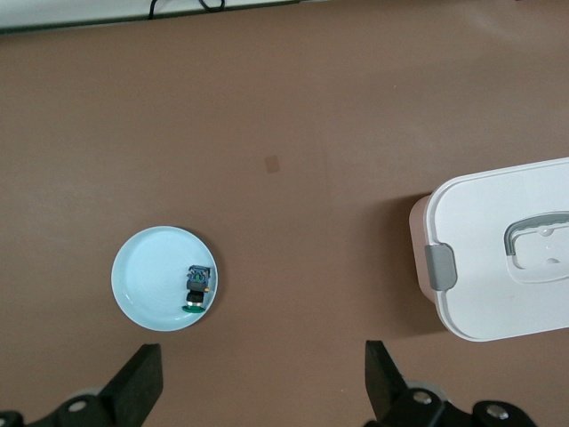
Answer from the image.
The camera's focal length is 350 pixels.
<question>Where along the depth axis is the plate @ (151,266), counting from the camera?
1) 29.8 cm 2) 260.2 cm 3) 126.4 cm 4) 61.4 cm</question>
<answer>4</answer>
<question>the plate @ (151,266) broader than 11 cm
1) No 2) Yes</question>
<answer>2</answer>
